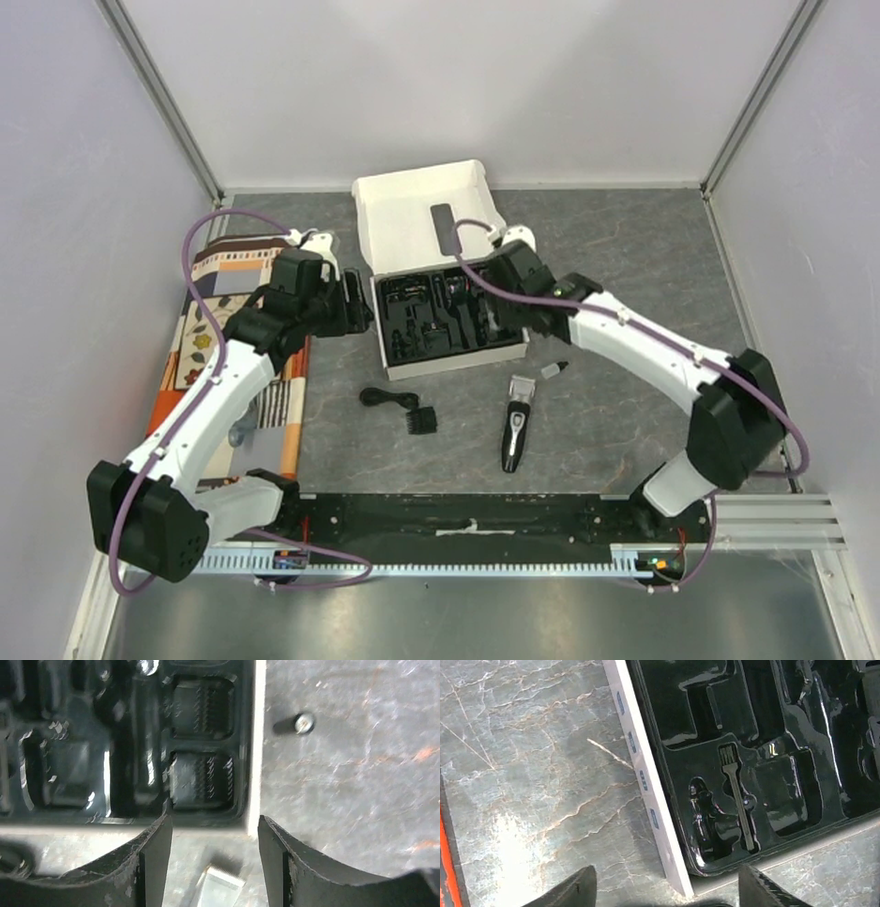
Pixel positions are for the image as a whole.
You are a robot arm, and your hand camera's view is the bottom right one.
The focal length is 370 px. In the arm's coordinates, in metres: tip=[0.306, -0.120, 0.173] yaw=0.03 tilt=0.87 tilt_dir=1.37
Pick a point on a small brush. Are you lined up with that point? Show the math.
Small brush: at (736, 788)
Spot straight below the gripper: (617, 843)
Gap right in the picture: about 0.082 m
Gap up in the picture: about 0.042 m
Picture right, in the arm's axes = (cos(yaw), sin(yaw)) = (cos(0.03), sin(0.03)) = (1.000, 0.030)
Picture up, in the arm's axes = (-sin(yaw), cos(yaw)) = (-0.030, 1.000)
Move = gap right * picture right + gap up * picture up = 0.082 * (1.000, 0.030) + 0.042 * (-0.030, 1.000) = (0.081, 0.044) m
Target = tip + move = (0.306, -0.120) + (0.081, 0.044) = (0.387, -0.076) m
Distance to move = sqrt(0.081^2 + 0.044^2) = 0.092 m
Lined up (within 0.02 m)? 0.092 >= 0.02, so no
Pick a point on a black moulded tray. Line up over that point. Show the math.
Black moulded tray: at (779, 723)
Spot straight below the gripper: (617, 843)
Gap right in the picture: about 0.120 m
Gap up in the picture: about 0.093 m
Picture right, in the arm's axes = (cos(yaw), sin(yaw)) = (cos(0.03), sin(0.03)) = (1.000, 0.030)
Picture up, in the arm's axes = (-sin(yaw), cos(yaw)) = (-0.030, 1.000)
Move = gap right * picture right + gap up * picture up = 0.120 * (1.000, 0.030) + 0.093 * (-0.030, 1.000) = (0.117, 0.097) m
Target = tip + move = (0.306, -0.120) + (0.117, 0.097) = (0.423, -0.023) m
Distance to move = sqrt(0.117^2 + 0.097^2) = 0.152 m
Already lined up (within 0.02 m)? 0.152 >= 0.02, so no
